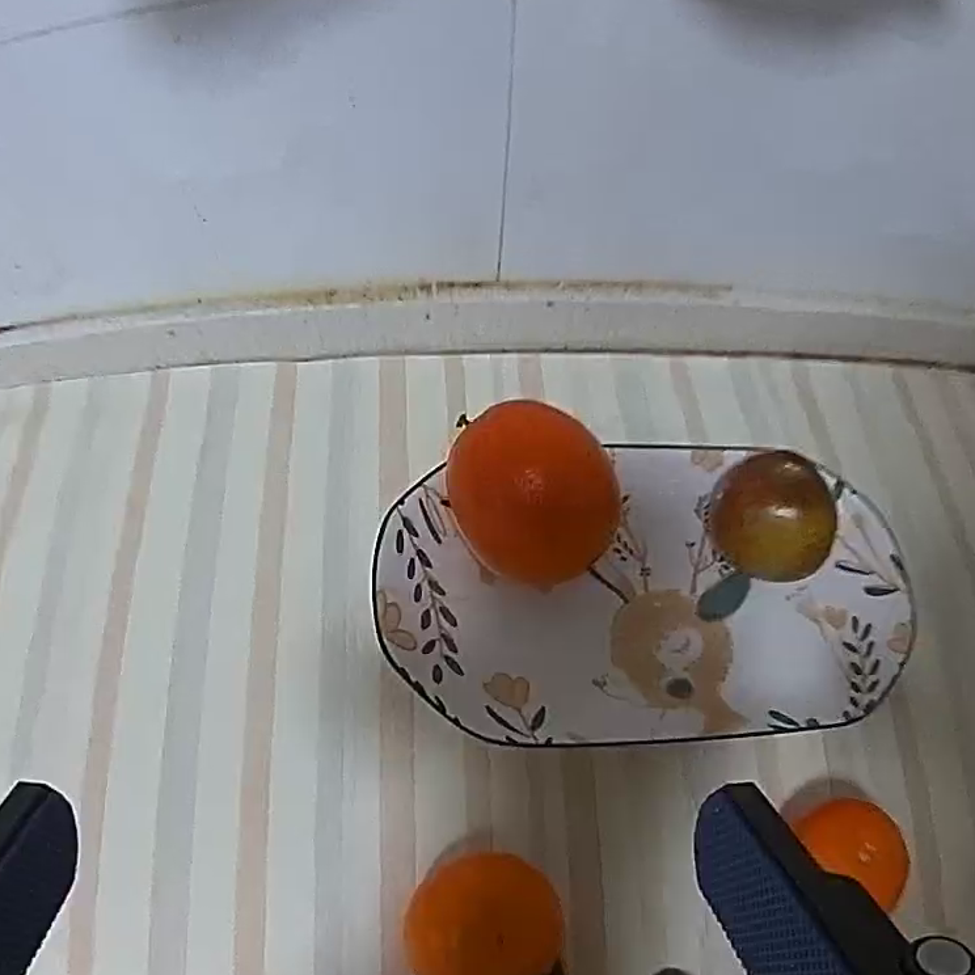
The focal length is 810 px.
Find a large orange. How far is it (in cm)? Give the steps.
Position in the image: (531, 492)
Edges: (475, 416), (589, 568)
Span in pixels = √((589 − 475)² + (568 − 416)²) = 190 px
Real span ≈ 8.5 cm
Distance from the camera = focal length × real span / span in pixels = 810 × 8.5 / 190 = 36.2 cm
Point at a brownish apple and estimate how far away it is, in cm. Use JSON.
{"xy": [773, 511], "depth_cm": 34.4}
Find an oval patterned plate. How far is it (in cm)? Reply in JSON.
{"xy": [810, 679], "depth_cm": 35.2}
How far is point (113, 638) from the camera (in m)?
0.395
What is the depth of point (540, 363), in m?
0.470
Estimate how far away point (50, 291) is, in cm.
43.6
